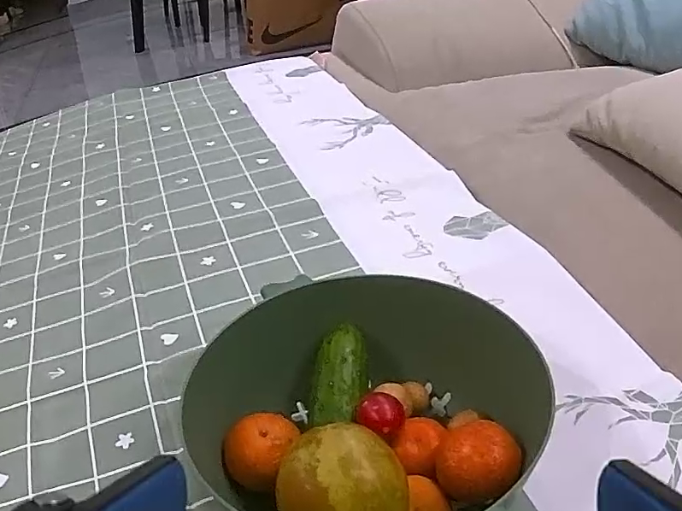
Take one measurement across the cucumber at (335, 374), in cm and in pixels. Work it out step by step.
Actual span: about 3.4 cm
Edge pixels: (313, 371), (369, 380)
Span in pixels = sqrt((369 - 313)^2 + (380 - 371)^2) = 57 px
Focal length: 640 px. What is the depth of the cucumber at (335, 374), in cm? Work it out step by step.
Distance = focal length * actual span / span in pixels = 640 * 3.4 / 57 = 38.2 cm
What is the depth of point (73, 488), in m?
0.371
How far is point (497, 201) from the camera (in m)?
0.641
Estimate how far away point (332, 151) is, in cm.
74.6
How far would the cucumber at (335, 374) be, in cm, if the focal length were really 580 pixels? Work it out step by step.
Distance = focal length * actual span / span in pixels = 580 * 3.4 / 57 = 34.6 cm
